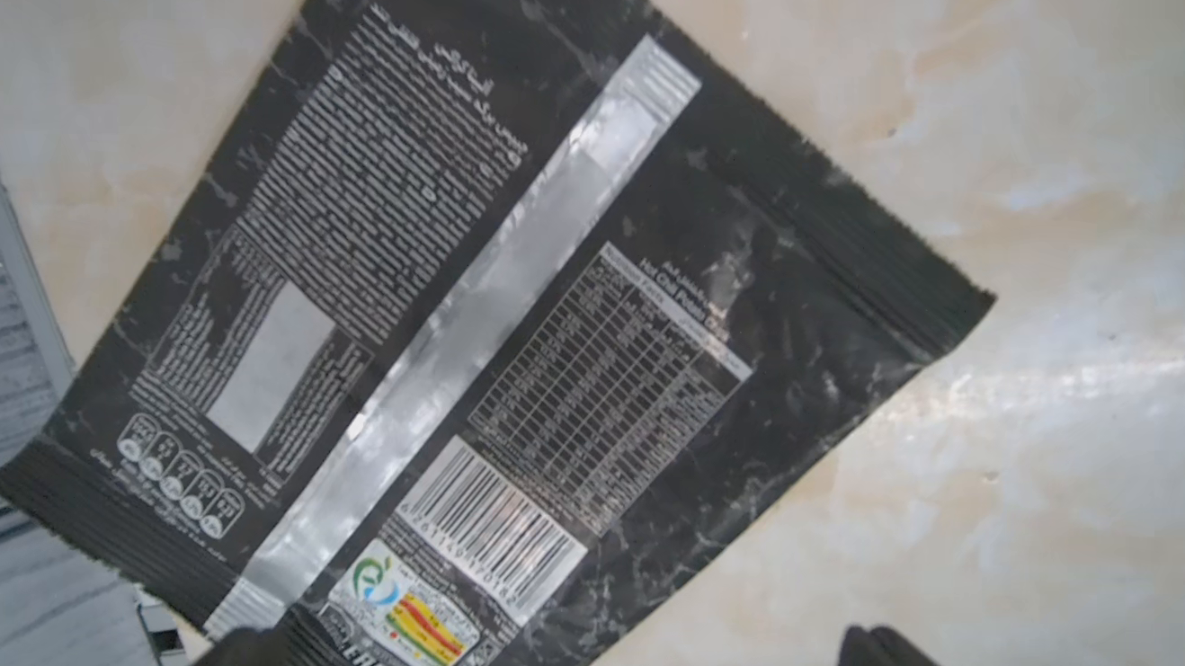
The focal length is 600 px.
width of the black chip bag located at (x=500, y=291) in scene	198 millimeters
